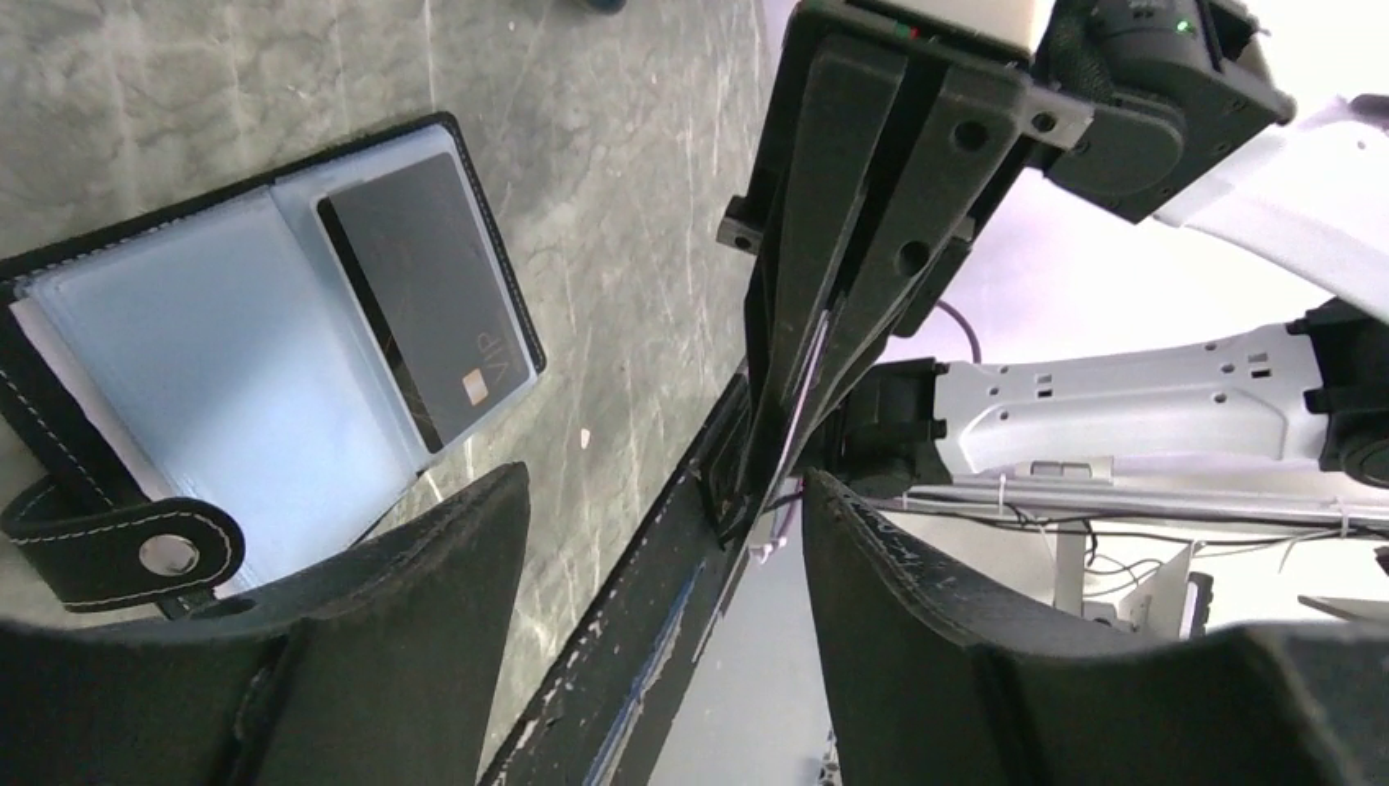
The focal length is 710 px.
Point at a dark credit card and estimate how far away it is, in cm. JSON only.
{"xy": [402, 225], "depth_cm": 21.6}
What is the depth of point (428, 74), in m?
0.249
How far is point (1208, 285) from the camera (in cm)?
64.0
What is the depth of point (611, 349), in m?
0.365
